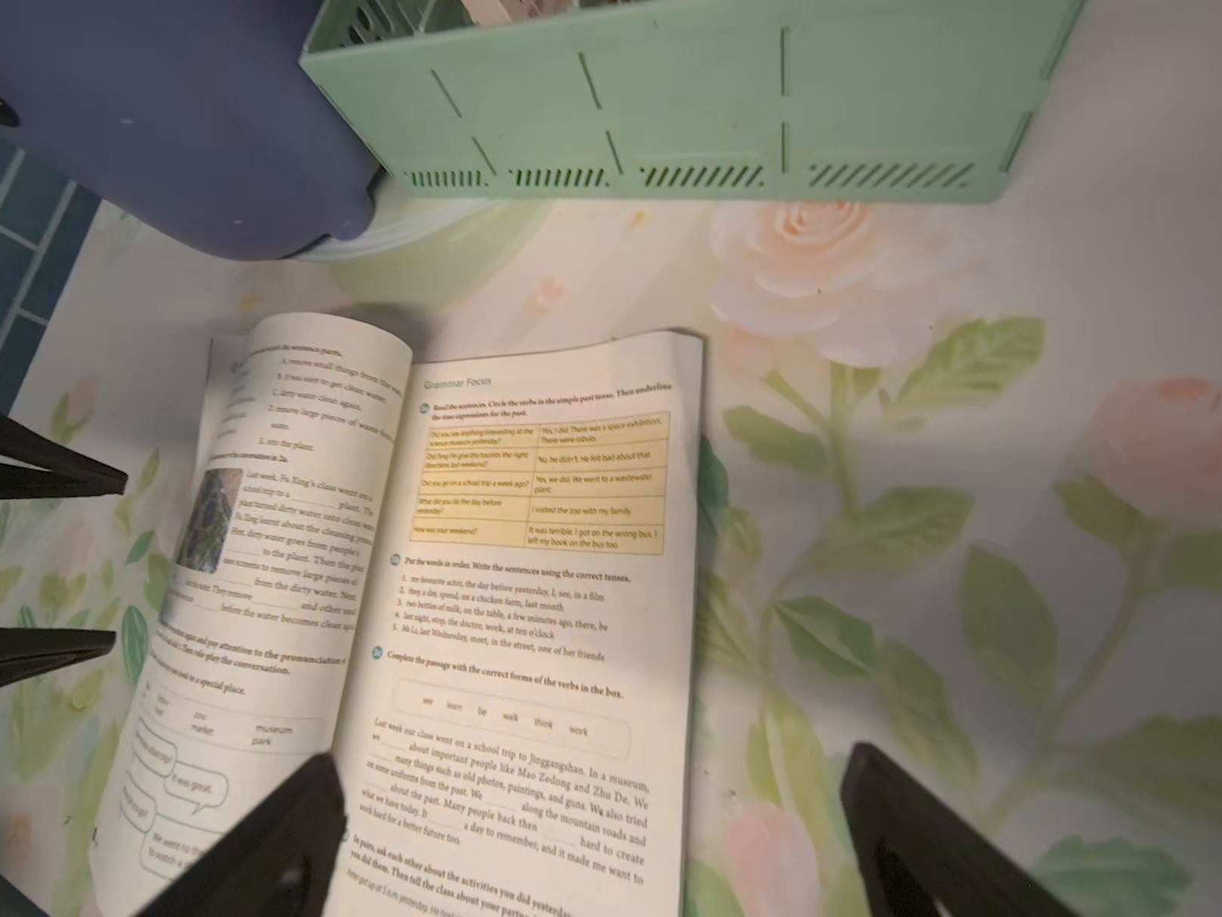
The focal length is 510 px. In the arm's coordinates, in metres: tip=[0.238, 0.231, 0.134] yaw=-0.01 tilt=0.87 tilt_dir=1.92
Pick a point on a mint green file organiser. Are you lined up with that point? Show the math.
Mint green file organiser: pixel (736, 100)
Spot straight below the gripper: (690, 711)
Gap right in the picture ~ 0.041 m
Gap up in the picture ~ 0.218 m
Picture right, in the arm's axes = (cos(yaw), sin(yaw)) = (cos(-0.01), sin(-0.01)) = (1.000, -0.010)
Picture up, in the arm's axes = (-sin(yaw), cos(yaw)) = (0.010, 1.000)
Move = gap right * picture right + gap up * picture up = 0.041 * (1.000, -0.010) + 0.218 * (0.010, 1.000) = (0.043, 0.218) m
Goal = tip + move = (0.238, 0.231) + (0.043, 0.218) = (0.281, 0.449) m
Length of the move = sqrt(0.043**2 + 0.218**2) = 0.222 m
Lined up (within 0.02 m)? 0.222 >= 0.02, so no
